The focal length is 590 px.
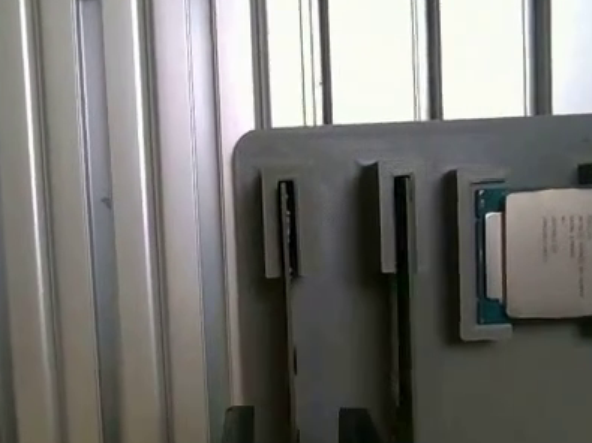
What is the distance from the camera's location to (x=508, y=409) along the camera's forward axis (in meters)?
0.213

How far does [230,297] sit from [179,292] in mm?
19

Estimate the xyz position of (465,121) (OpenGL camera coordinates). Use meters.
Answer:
(0.059, 0.034, -0.213)

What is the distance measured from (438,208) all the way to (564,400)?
0.083 meters

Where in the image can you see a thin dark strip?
(291, 324)

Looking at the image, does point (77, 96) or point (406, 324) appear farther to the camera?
point (77, 96)

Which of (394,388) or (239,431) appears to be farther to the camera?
(394,388)

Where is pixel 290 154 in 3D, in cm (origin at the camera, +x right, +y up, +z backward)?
(-0.2, 2.3, -20.9)

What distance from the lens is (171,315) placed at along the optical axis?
21.3cm

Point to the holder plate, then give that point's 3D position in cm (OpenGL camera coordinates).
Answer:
[445, 383], at (5.3, -5.8, -21.2)

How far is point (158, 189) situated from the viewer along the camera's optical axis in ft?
0.704

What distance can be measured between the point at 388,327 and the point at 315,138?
71 mm

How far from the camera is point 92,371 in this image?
211 mm

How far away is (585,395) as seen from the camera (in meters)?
0.215

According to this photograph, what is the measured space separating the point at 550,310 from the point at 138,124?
6.15 inches

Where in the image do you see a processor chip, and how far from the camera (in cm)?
(553, 252), 19.9 cm

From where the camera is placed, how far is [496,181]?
20.2 centimetres

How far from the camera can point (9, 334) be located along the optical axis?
21.0 cm

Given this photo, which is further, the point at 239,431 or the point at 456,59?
the point at 456,59

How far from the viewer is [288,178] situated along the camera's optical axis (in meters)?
0.185
